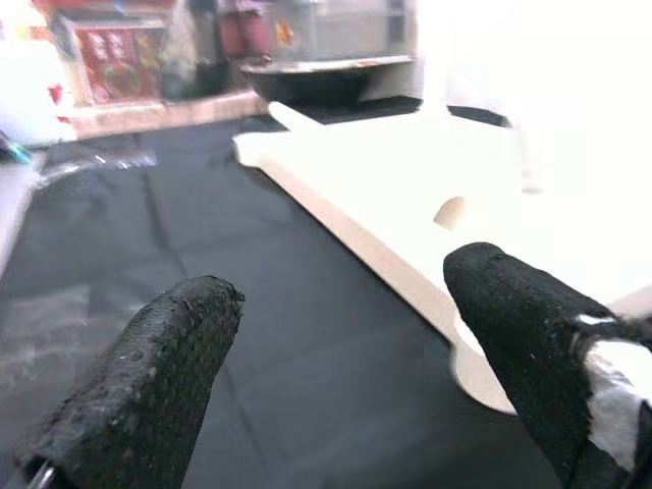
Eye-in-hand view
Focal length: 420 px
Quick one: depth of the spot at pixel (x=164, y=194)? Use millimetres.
512
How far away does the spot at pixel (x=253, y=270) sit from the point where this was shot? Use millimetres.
351
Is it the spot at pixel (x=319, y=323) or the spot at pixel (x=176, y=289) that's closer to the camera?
spot at pixel (x=176, y=289)
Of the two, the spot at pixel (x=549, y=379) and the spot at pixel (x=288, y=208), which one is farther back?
spot at pixel (x=288, y=208)
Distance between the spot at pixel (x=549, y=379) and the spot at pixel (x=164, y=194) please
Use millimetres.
514
